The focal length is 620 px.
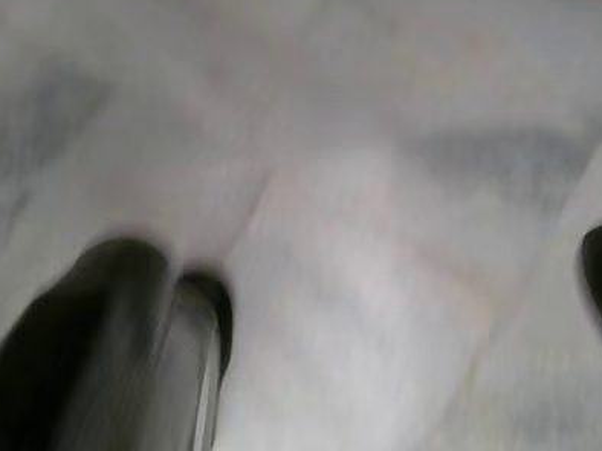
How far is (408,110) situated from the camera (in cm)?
63.5

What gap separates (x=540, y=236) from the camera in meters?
0.642

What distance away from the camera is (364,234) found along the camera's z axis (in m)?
0.629

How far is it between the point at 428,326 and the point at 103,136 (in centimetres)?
37.9

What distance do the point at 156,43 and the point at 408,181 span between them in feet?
0.949

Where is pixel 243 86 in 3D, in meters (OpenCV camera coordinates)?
(-0.058, -0.140, 0.623)

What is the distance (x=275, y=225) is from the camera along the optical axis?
0.623 m

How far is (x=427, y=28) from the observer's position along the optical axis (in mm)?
637

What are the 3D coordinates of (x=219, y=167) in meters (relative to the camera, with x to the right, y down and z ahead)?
(-0.082, -0.058, 0.619)

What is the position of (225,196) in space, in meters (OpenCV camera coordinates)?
(-0.076, -0.029, 0.619)

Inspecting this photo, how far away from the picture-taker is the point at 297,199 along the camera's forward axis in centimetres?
62.5

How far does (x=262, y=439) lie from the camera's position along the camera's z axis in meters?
0.618

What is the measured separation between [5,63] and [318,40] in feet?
1.024

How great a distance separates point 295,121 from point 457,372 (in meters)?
0.304

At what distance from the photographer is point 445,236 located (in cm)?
63.5

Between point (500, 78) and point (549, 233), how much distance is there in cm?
16.8

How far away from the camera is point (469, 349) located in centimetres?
63.4

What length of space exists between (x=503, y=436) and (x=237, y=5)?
515 millimetres
